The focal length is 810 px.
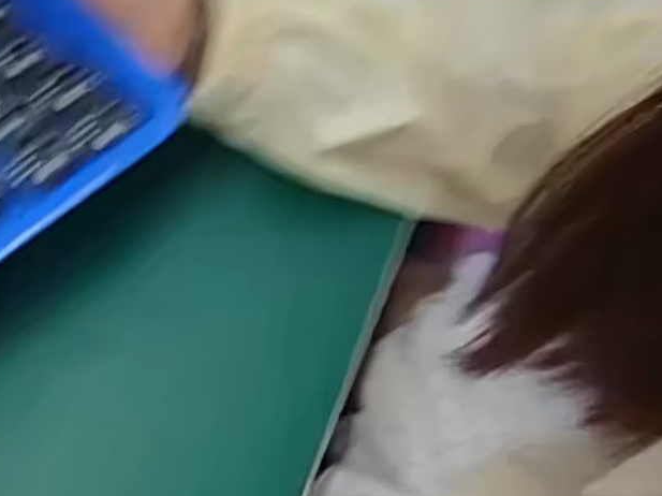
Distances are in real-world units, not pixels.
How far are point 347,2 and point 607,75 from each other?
11.9 centimetres

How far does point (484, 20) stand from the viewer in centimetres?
39.4

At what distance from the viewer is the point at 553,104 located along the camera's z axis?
0.397 meters

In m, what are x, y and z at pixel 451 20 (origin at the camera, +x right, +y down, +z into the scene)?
(0.054, -0.107, 0.392)

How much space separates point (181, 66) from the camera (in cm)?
34.7

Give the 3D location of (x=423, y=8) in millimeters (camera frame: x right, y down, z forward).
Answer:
(41, -115, 394)

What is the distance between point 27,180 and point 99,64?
6.3 cm

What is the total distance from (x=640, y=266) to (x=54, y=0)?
254 millimetres

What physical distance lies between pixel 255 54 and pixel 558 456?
290 mm

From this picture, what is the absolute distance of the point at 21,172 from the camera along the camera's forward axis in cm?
32.0

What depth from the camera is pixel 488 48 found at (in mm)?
389

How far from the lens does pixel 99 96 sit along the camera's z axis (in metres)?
0.341

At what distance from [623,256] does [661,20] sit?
15.7 cm

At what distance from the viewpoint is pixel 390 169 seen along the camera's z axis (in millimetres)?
397

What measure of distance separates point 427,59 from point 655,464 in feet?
0.608

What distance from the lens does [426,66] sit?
0.380 m

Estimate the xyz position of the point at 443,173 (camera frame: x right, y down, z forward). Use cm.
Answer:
(5.1, -3.7, 40.6)

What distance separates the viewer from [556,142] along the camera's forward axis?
40.8 cm
